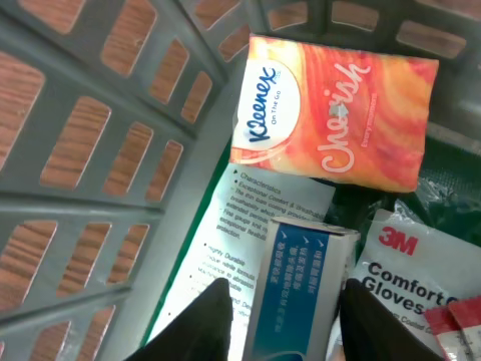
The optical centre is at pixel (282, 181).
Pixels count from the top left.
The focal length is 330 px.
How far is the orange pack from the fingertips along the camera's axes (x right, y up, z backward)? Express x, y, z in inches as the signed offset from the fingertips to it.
(0.8, 2.5, -1.1)
